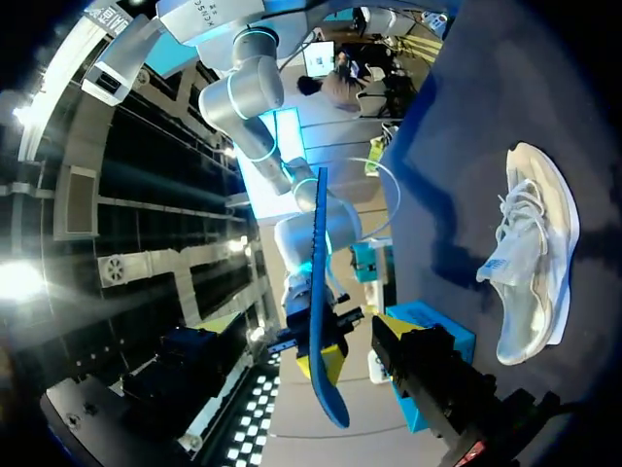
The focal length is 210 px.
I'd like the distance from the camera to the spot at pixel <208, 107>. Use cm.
Somewhere near 34 cm.
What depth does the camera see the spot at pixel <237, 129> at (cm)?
40 cm, roughly.
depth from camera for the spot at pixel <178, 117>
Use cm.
Around 357 cm.
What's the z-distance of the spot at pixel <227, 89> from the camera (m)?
Looks like 0.32 m.
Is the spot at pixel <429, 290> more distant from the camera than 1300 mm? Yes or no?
No
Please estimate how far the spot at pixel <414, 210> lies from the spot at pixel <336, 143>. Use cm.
~173 cm
